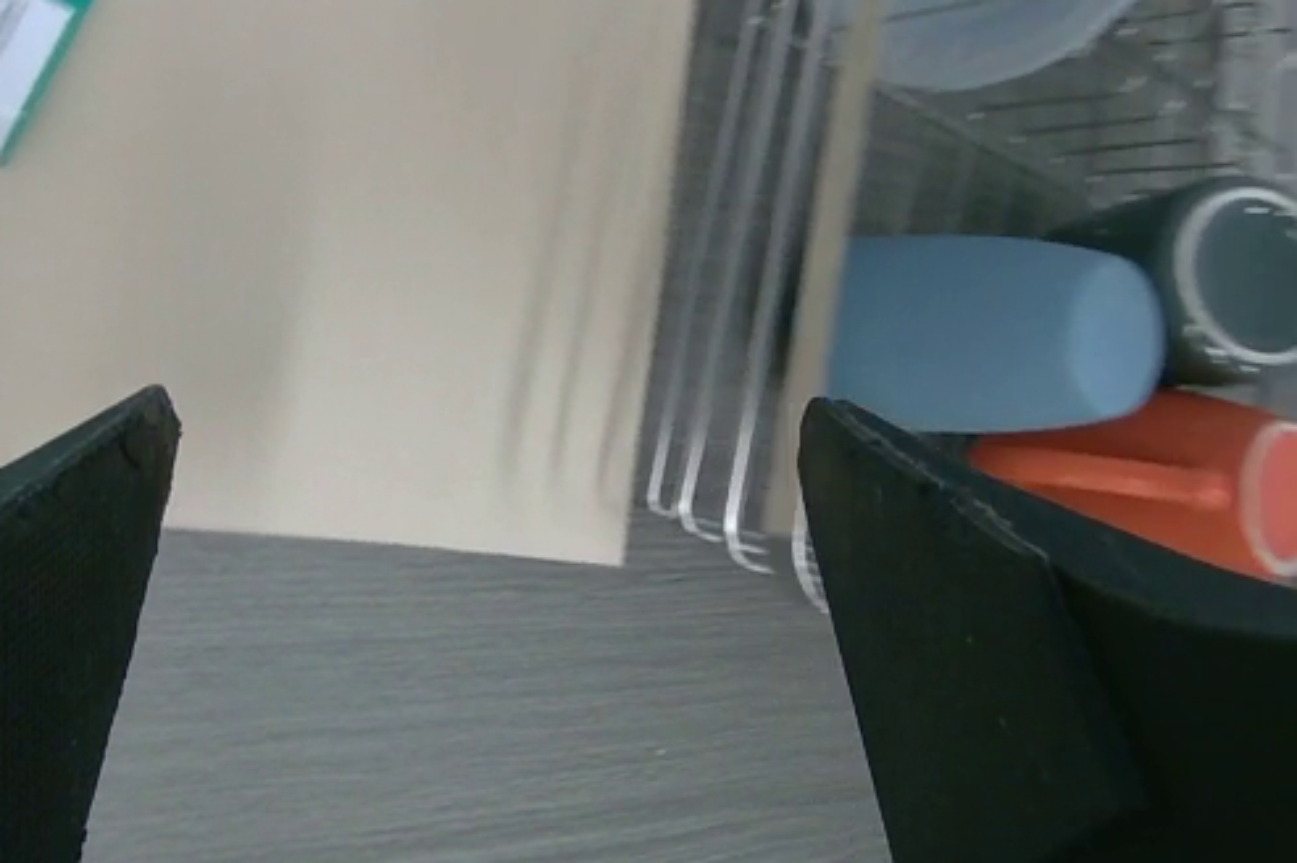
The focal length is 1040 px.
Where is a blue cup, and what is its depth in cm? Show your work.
Position in the image: (966, 332)
Edge pixels: (997, 238), (997, 430)
Size in pixels = 430 - 238 = 192 px
True size: about 6.5 cm
Distance from the camera = focal length * true size / size in pixels = 1040 * 6.5 / 192 = 35.2 cm
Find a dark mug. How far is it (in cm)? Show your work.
Position in the image: (1245, 267)
Edge pixels: (1180, 191), (1241, 382)
Size in pixels = sqrt((1241 - 1180)^2 + (382 - 191)^2) = 201 px
True size: about 7.9 cm
Distance from the camera = focal length * true size / size in pixels = 1040 * 7.9 / 201 = 40.9 cm
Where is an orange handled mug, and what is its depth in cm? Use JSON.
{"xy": [1211, 477], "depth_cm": 36.8}
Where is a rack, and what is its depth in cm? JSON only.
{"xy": [719, 398], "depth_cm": 41.6}
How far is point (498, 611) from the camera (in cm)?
36.2
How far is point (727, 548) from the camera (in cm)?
41.3
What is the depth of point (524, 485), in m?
0.357
